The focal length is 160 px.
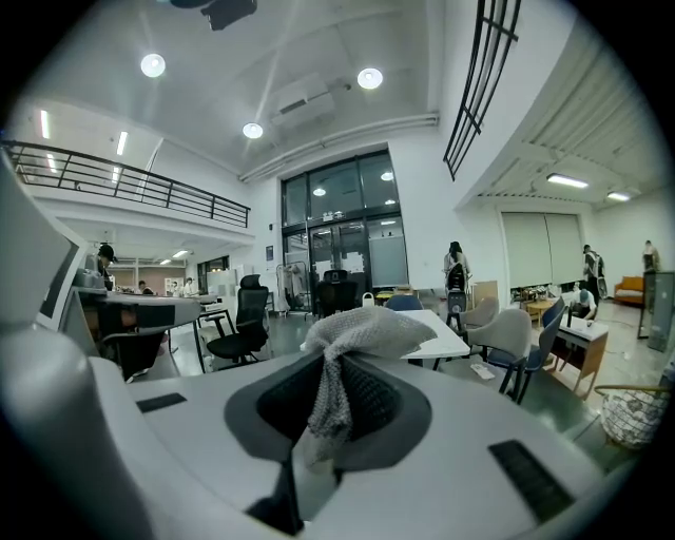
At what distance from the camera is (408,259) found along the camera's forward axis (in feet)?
11.004

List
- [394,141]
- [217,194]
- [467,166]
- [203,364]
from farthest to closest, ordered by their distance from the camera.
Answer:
[217,194], [394,141], [467,166], [203,364]

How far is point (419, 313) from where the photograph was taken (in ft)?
3.349

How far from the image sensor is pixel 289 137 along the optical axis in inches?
153.32

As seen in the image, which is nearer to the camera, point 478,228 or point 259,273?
point 478,228

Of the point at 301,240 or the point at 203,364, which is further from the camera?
the point at 301,240

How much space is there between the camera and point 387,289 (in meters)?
3.761

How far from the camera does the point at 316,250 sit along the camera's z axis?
14.424 ft

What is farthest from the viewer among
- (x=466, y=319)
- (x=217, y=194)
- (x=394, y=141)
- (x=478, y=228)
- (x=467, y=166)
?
(x=217, y=194)

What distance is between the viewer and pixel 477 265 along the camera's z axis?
276.3 cm

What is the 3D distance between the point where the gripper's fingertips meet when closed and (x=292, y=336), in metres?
3.063

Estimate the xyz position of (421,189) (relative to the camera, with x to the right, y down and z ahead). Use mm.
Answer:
(2043, -1978, 3194)

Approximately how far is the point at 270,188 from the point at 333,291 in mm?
4556

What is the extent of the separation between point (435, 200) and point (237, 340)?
4391mm

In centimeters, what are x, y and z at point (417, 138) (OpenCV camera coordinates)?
(216.5, -352.2, 312.2)

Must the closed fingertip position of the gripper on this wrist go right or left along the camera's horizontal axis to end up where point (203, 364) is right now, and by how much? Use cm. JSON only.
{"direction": "left", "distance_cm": 157.3}

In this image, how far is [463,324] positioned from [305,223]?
4292mm

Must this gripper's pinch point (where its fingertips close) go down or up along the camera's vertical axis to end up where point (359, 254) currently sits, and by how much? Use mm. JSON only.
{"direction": "up", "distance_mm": 533}

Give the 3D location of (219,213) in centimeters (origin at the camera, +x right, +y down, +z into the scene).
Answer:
(-335.7, -177.4, 393.5)

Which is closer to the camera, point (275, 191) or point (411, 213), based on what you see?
point (411, 213)

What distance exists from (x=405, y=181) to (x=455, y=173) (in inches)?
46.34

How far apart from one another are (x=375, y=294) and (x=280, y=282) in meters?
2.660

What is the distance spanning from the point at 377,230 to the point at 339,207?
126.1 cm

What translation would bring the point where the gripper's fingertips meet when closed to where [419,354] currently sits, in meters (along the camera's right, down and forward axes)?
(0.327, 0.252, 0.412)

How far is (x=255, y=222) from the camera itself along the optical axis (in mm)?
4801

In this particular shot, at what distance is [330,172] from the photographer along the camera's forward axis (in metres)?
4.295

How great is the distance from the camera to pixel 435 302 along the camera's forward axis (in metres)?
2.792
